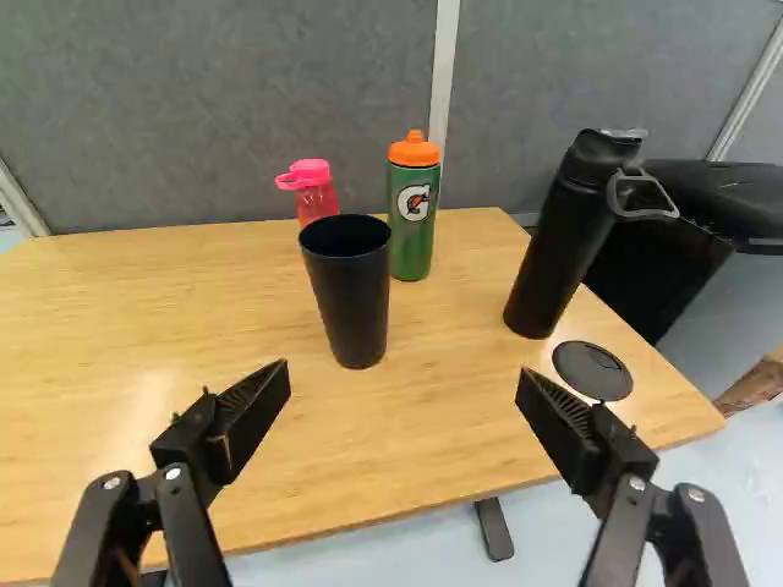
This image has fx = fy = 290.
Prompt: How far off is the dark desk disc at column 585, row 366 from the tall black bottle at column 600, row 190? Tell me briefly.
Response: 222 mm

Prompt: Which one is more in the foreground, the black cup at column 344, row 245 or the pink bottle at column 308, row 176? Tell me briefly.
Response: Going with the black cup.

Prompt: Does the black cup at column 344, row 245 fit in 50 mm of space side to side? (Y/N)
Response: N

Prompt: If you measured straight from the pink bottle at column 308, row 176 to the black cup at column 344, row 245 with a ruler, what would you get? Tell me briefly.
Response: Approximately 174 mm.

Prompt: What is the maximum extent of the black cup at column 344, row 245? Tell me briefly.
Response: around 176 mm

